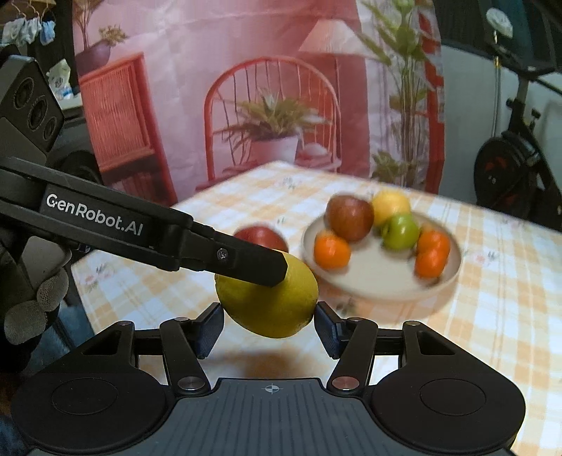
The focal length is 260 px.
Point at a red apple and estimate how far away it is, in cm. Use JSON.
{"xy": [260, 235], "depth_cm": 27.4}
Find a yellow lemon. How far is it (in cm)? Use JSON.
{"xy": [276, 312], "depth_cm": 13.2}
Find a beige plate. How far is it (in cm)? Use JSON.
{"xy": [375, 273], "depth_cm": 27.4}
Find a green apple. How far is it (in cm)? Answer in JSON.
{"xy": [400, 230], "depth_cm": 27.7}
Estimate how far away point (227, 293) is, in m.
0.136
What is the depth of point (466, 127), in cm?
106.0
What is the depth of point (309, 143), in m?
0.755
